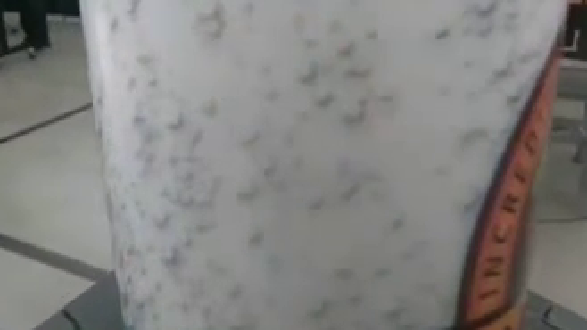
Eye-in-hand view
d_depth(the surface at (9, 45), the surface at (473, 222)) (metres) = 4.47
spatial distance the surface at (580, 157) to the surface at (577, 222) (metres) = 0.28
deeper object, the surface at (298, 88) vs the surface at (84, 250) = surface at (84, 250)
